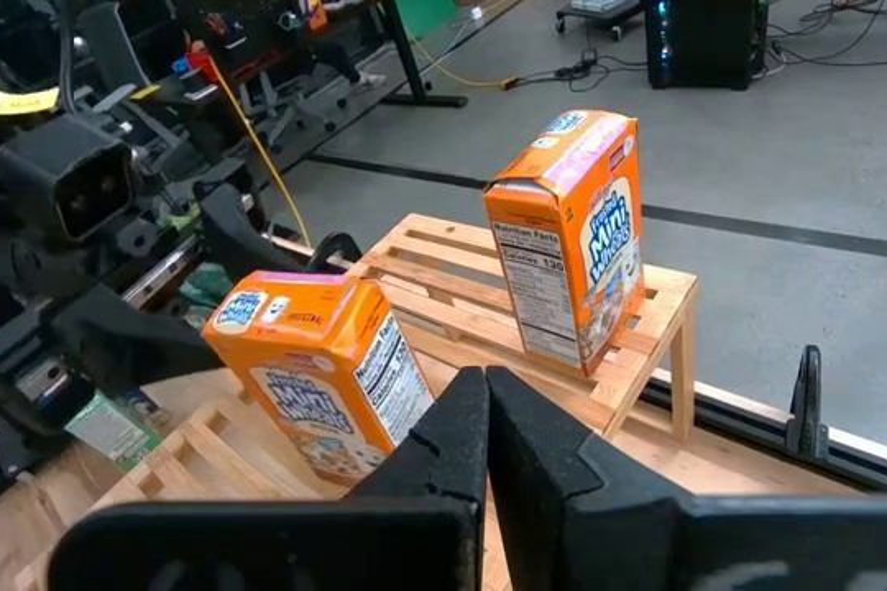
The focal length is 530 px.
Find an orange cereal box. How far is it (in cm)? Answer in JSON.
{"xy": [562, 197], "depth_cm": 22.4}
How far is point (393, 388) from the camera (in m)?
0.224
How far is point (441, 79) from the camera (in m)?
3.777
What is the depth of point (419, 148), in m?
3.036
